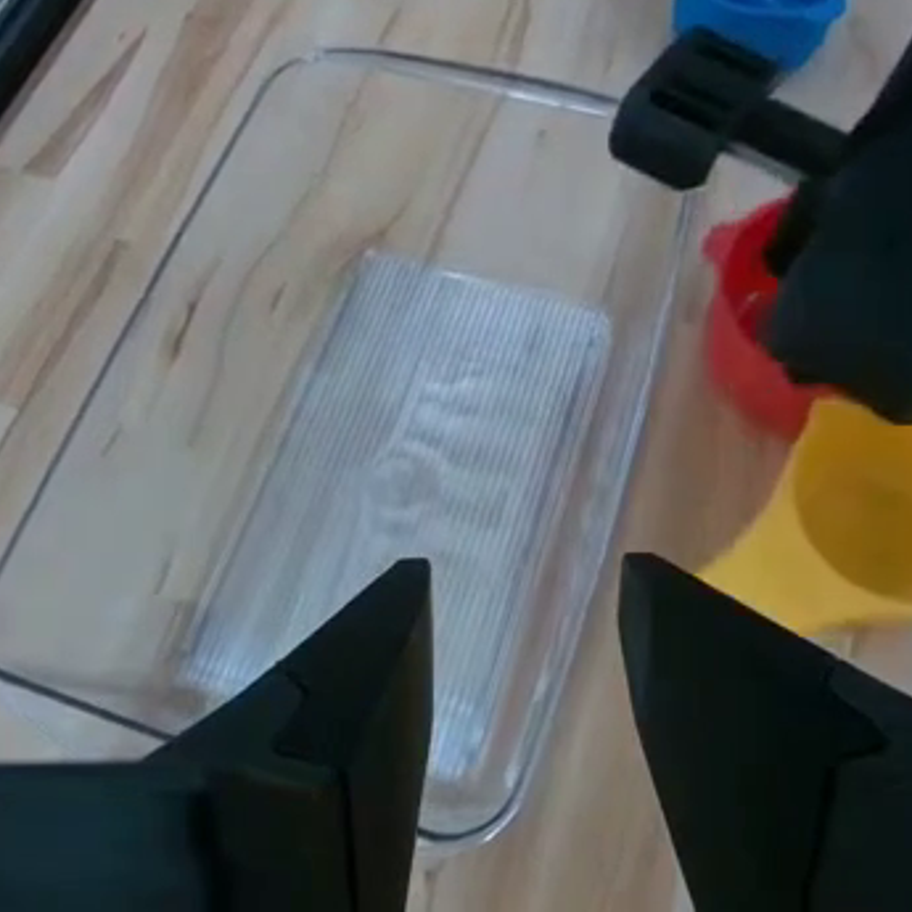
Should someone behind the camera, looking the same way, grab the blue cup at column 752, row 14 with their left or right hand to avoid reaching across their body?
Right.
If the arm reached for the image centre instead of the yellow cup at column 881, row 540, which way would it be off from the yellow cup at column 881, row 540, left or right?
Left.
Would the blue cup at column 752, row 14 appear on the left or right if this photo were shown mirrored?
Left.
If the wrist turned the camera away from the yellow cup at column 881, row 540, would it be turning right or left?
Left.
Trimming the image upward from its lower edge, which of the yellow cup at column 881, row 540 or the blue cup at column 752, row 14 is the last to be trimmed off?
The blue cup.
